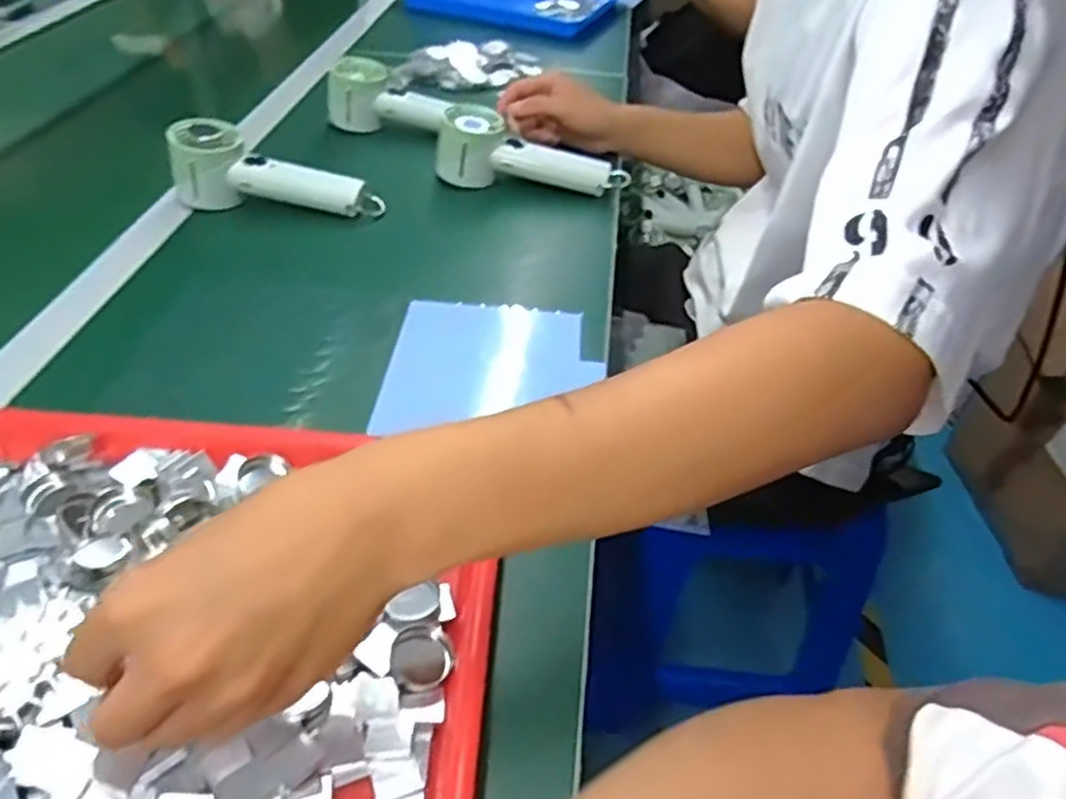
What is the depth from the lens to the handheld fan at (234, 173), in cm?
67.9
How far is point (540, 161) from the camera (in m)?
0.718
